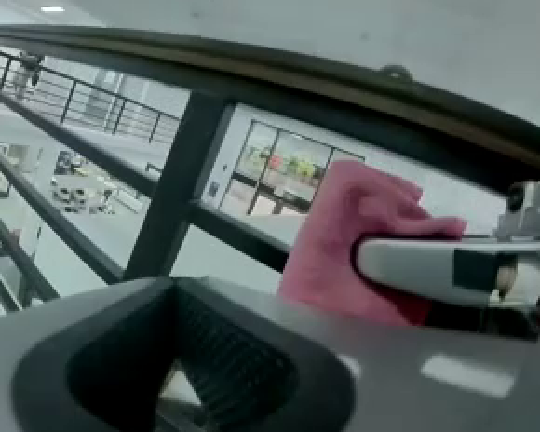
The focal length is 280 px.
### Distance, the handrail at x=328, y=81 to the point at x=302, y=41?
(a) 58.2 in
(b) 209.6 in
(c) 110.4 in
b

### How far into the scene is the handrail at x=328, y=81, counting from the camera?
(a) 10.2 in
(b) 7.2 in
a

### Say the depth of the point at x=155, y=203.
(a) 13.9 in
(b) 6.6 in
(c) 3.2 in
a

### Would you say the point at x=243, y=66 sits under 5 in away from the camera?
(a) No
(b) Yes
a

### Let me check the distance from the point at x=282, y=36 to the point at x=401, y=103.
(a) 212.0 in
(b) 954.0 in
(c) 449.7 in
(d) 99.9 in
a

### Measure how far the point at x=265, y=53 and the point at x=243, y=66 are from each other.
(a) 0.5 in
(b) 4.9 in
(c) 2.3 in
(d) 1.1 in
d

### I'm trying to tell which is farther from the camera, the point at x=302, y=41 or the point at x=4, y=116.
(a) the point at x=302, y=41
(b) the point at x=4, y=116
a

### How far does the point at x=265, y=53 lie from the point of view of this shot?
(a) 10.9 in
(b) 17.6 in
a

